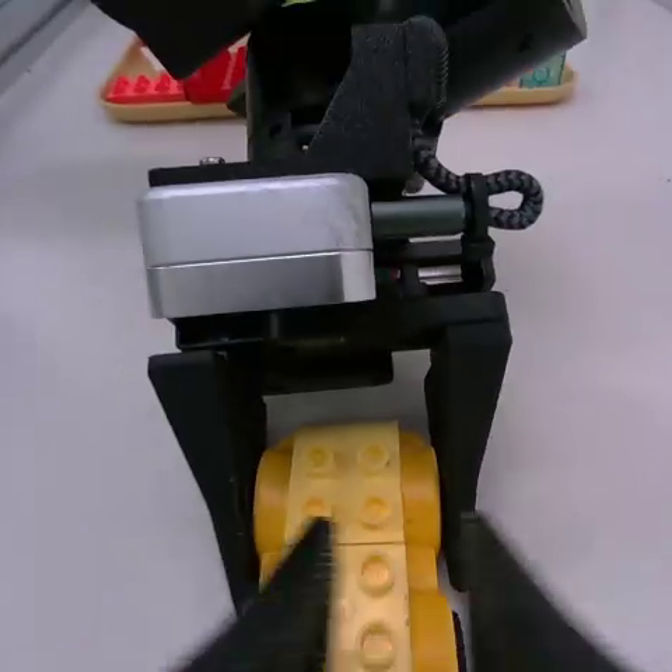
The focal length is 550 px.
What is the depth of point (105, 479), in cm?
20.0
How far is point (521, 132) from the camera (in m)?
0.403
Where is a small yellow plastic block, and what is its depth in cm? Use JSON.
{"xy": [345, 468], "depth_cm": 15.8}
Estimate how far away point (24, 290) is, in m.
0.275
